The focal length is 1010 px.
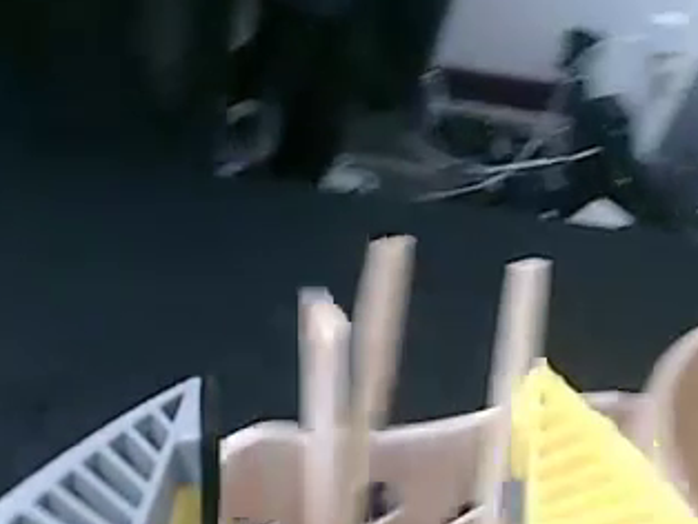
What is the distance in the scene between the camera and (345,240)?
0.464 m

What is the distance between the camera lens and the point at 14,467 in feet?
1.116

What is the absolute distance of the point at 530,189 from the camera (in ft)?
5.454

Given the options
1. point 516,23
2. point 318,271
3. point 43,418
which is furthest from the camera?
point 516,23

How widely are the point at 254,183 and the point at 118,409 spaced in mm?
150

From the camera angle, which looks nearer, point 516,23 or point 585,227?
point 585,227

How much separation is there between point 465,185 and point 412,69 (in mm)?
298

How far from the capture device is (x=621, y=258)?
501 millimetres

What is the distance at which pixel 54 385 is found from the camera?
1.209ft

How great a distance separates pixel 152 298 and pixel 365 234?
110 mm

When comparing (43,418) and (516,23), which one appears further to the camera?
(516,23)

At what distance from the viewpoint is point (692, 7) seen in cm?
144.4

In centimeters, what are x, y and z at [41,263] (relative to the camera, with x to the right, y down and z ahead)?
(-12.7, 0.1, 41.0)

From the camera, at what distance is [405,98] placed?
177.7 centimetres

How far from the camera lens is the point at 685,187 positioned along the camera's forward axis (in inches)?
57.18

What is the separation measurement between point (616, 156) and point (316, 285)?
1.224 m

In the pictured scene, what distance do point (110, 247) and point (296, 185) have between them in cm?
10.2

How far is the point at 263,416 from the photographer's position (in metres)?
0.382

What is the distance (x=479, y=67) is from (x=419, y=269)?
1.388 metres

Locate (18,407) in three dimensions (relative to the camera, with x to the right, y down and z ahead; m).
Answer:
(-0.118, 0.052, 0.357)

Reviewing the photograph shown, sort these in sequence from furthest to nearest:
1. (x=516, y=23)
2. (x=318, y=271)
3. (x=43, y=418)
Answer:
1. (x=516, y=23)
2. (x=318, y=271)
3. (x=43, y=418)

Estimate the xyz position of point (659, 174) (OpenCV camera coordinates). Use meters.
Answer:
(0.453, -0.130, 1.521)

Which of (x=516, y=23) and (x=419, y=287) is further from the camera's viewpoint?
(x=516, y=23)
